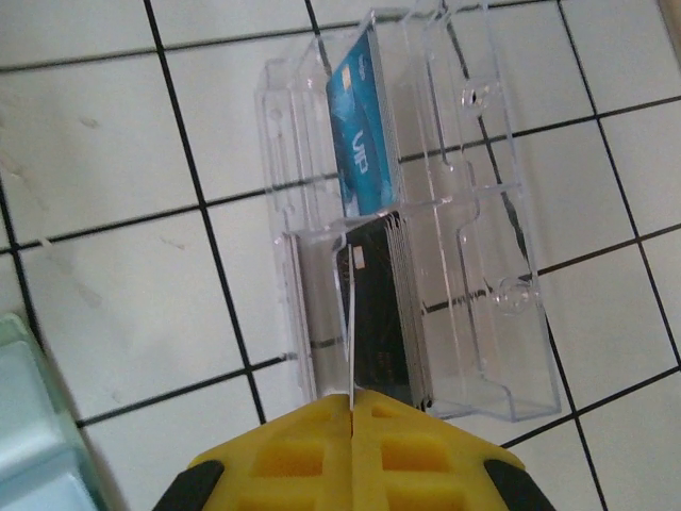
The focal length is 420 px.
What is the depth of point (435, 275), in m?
0.275
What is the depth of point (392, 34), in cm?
29.0
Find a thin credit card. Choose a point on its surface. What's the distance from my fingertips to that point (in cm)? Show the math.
Where the fingertips would meet: pixel (349, 415), depth ≈ 9.3 cm
Thin credit card: pixel (355, 87), depth ≈ 21.4 cm
Ahead = object depth - fingertip depth = 21.4 - 9.3 = 12.1 cm
Right of the fingertips ≈ 0.6 cm
Down from the fingertips ≈ -12.2 cm
Straight-line distance = √(ahead² + right² + down²) = √(12.1² + 0.6² + (-12.2)²) = 17.2 cm
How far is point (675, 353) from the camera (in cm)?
31.1
